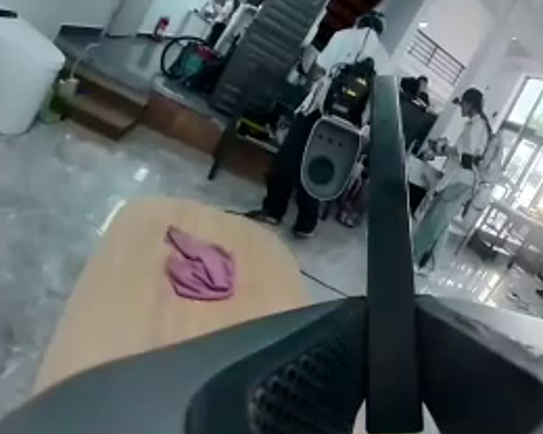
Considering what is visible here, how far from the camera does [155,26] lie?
14.308ft

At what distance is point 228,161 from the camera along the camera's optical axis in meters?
2.468

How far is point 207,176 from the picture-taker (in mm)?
2224

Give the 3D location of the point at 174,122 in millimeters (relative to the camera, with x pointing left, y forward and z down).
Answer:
(774, 2451, -701)

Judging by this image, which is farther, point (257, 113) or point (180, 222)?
point (257, 113)

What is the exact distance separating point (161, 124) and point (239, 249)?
1924 millimetres

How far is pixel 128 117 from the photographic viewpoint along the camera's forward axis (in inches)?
85.37

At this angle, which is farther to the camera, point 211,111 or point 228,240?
point 211,111

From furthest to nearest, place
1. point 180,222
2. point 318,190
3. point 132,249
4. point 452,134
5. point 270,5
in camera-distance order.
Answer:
point 452,134, point 270,5, point 318,190, point 180,222, point 132,249

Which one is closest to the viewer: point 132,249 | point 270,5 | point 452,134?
point 132,249

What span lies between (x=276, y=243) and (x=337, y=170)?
856 millimetres

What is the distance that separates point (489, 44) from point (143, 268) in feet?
10.915

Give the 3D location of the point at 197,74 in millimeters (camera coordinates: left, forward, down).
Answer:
(771, 2925, -1323)

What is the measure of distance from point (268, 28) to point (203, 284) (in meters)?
2.363

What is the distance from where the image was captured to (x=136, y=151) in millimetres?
2078

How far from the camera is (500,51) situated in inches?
88.89

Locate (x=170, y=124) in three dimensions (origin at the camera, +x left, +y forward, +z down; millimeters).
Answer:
(806, 2455, -684)

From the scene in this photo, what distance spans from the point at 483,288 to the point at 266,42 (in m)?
2.958

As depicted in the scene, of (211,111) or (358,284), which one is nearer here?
(358,284)

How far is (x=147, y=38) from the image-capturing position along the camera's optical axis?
4300mm

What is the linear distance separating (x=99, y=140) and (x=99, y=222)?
77.4 cm

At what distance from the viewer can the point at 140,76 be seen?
98.59 inches

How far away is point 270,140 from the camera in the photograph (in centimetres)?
239.3
